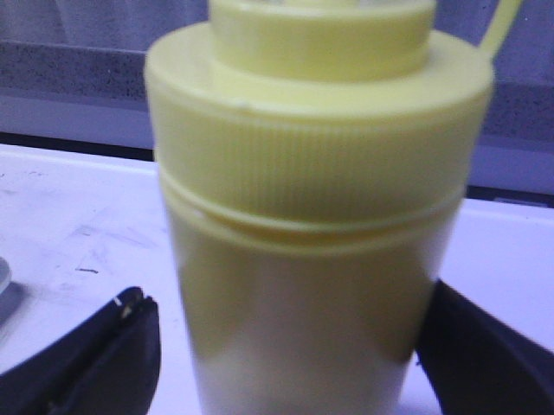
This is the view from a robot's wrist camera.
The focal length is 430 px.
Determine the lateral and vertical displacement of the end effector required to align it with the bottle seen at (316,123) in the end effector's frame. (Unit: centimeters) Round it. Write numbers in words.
Zero centimetres right, six centimetres up.
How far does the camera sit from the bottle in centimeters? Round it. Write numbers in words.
Seven centimetres.
